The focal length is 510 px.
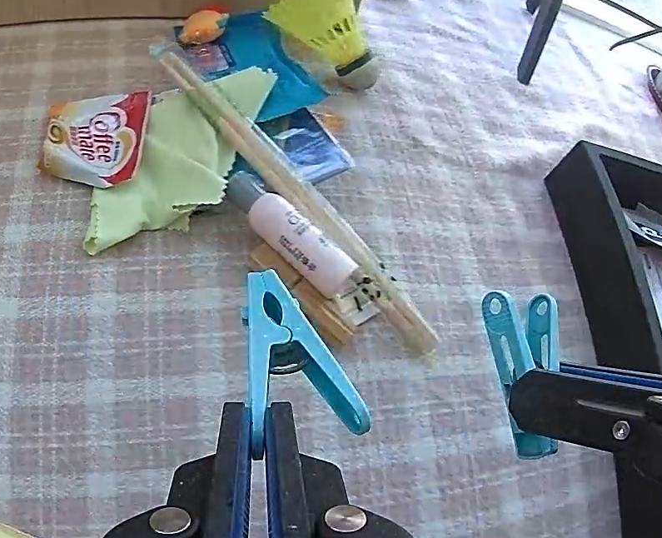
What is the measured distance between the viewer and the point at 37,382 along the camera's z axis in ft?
0.609

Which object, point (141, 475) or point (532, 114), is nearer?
point (141, 475)

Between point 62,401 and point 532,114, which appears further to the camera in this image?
point 532,114

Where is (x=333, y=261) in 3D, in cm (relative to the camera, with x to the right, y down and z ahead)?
(0.1, -0.3, 22.2)

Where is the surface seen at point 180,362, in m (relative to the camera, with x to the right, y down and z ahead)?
(-0.064, 0.040, 0.210)

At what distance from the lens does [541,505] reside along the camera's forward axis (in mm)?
232

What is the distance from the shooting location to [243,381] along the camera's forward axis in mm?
215

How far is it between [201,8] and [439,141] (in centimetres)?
18.2

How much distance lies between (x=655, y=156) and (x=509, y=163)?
0.760 feet

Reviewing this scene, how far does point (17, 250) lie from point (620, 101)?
54.1 cm

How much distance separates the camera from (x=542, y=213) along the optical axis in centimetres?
32.5

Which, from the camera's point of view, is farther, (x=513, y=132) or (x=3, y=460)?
(x=513, y=132)

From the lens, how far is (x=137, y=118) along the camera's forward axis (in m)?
0.245

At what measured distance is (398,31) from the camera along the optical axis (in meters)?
0.372

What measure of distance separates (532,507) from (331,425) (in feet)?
0.390

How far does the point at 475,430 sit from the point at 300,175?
0.152 m

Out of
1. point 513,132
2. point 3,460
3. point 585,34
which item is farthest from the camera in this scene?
point 585,34

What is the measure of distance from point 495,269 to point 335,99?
5.60 inches

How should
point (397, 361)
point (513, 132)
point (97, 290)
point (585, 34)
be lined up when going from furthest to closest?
1. point (585, 34)
2. point (513, 132)
3. point (397, 361)
4. point (97, 290)

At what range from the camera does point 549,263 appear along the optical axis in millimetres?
306

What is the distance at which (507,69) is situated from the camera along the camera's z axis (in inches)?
15.68

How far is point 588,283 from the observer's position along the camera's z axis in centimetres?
29.8

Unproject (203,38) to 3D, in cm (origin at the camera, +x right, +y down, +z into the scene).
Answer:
(-7.3, -14.0, 28.0)
